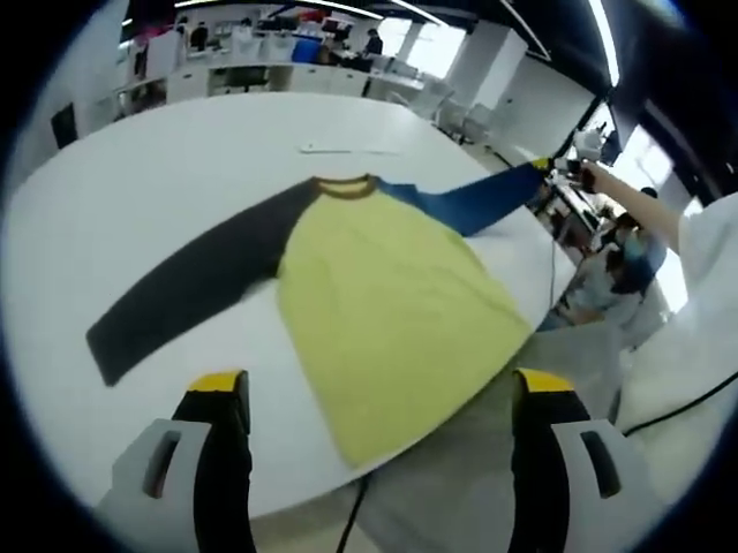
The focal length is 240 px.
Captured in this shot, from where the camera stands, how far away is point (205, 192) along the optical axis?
0.331 m

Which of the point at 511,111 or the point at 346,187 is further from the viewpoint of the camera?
the point at 511,111

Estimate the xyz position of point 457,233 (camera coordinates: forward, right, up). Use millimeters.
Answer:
(475, 158, 74)

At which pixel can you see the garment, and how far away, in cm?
(386, 305), 31.9 cm

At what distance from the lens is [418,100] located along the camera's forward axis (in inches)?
80.89

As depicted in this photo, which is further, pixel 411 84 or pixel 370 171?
pixel 411 84

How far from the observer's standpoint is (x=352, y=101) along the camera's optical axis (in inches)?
35.89

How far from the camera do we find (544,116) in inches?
124.54

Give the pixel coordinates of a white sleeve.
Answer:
[692,249]

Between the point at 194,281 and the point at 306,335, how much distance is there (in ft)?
0.527

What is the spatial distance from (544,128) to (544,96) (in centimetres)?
71.6

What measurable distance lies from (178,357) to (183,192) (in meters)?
0.294

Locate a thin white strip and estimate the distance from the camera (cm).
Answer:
(346, 148), 56.9 cm

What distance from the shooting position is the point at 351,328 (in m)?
0.281

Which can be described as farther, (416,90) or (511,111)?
(511,111)

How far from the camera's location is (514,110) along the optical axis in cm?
360.5

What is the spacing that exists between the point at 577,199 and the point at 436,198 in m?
0.832

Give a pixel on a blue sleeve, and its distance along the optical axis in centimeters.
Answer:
(473, 198), 50.6 centimeters

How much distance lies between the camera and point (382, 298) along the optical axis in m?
0.322

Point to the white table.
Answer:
[150,172]

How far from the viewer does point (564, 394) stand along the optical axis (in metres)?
0.069

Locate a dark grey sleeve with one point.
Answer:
(190, 287)

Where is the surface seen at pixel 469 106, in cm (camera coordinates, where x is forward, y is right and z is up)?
(333.2, 157.0, 282.5)
